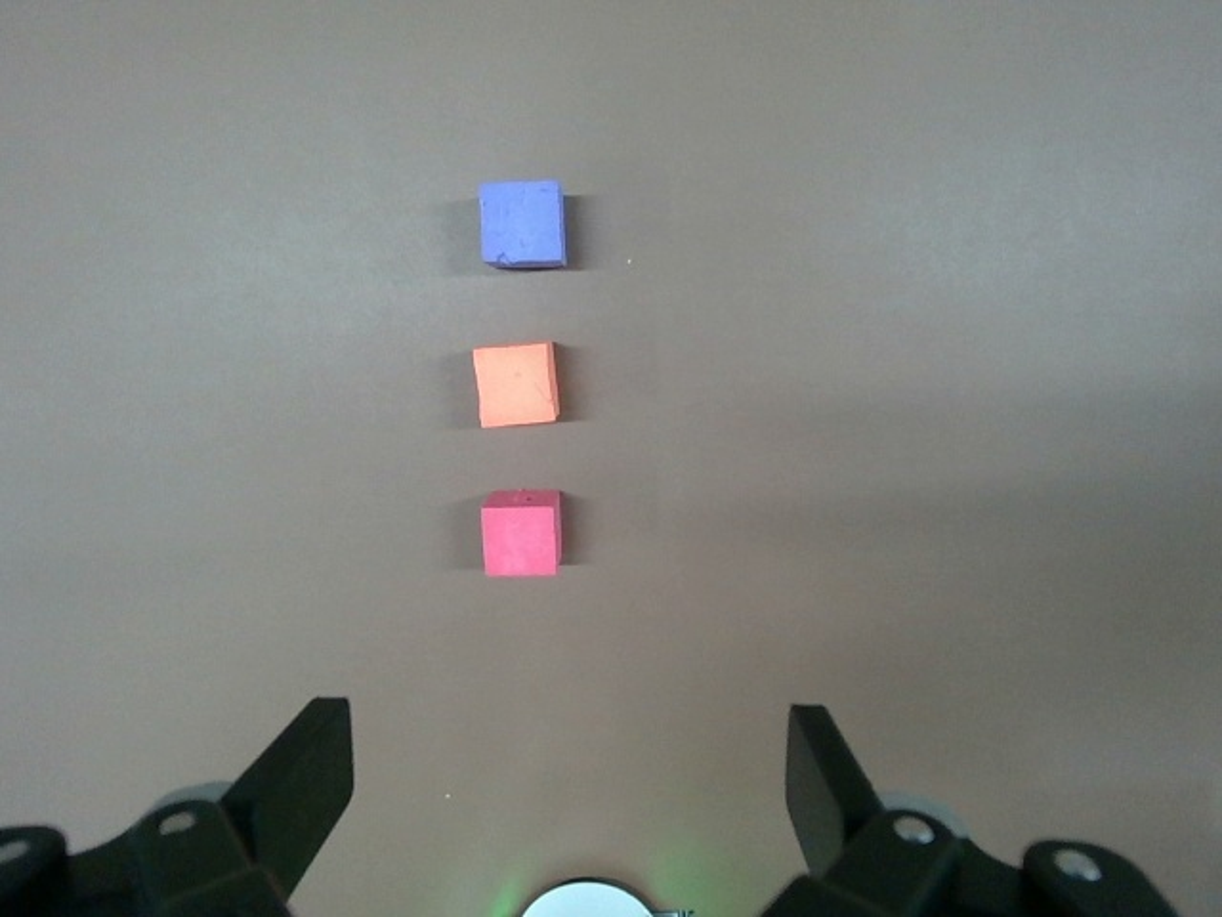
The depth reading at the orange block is 58.2 centimetres.
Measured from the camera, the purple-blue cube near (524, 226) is 56.3 centimetres away.
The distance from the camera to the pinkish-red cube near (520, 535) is 60.8 centimetres.
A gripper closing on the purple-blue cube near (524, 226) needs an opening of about 6.5 centimetres.
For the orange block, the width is 6.3 centimetres.
